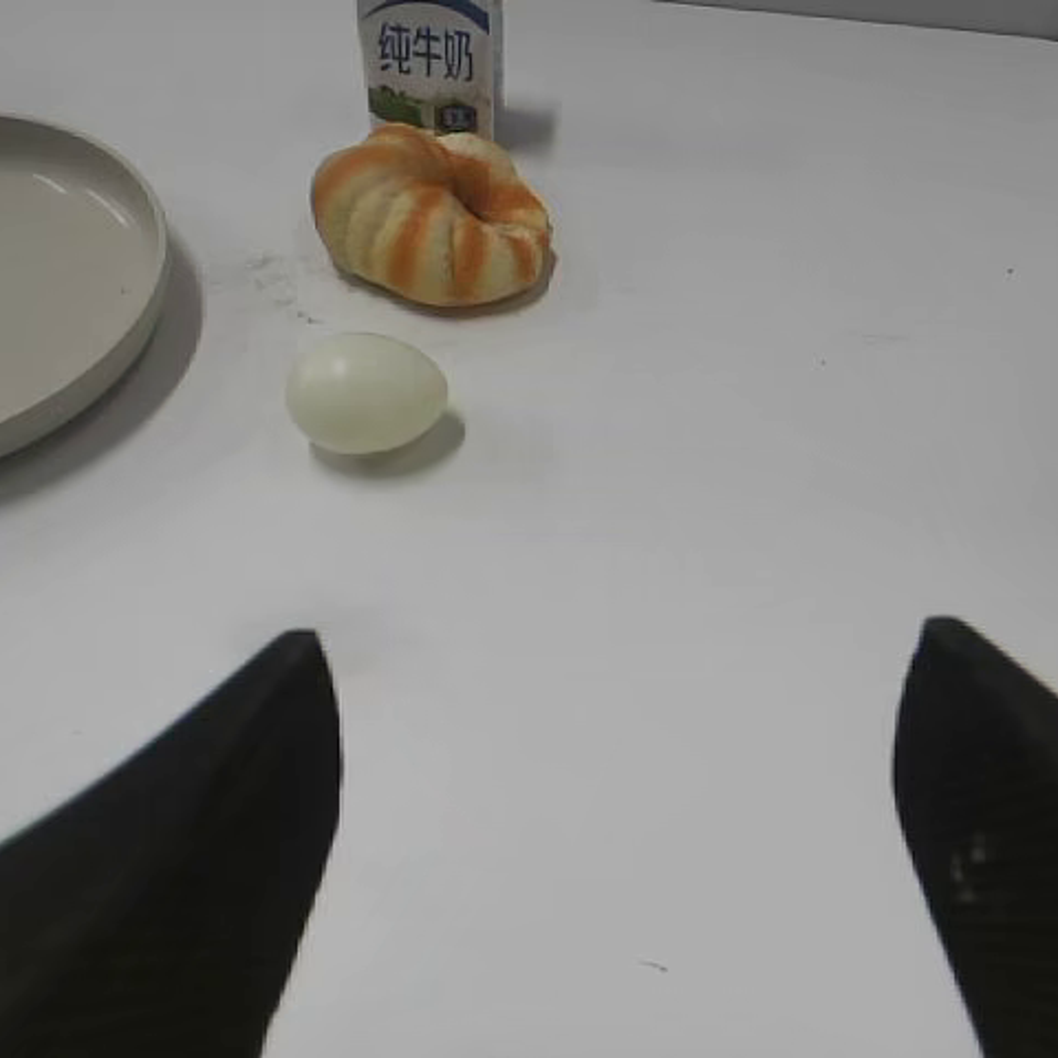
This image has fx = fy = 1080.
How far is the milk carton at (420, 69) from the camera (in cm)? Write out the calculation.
True size ≈ 6.3 cm
Opposite edges: (364, 69), (501, 69)
Apparent size = 501 - 364 = 137 px
Distance from the camera = focal length × true size / apparent size = 1080 × 6.3 / 137 = 49.7 cm
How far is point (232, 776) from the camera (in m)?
0.090
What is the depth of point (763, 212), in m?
0.565
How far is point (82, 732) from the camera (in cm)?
35.4
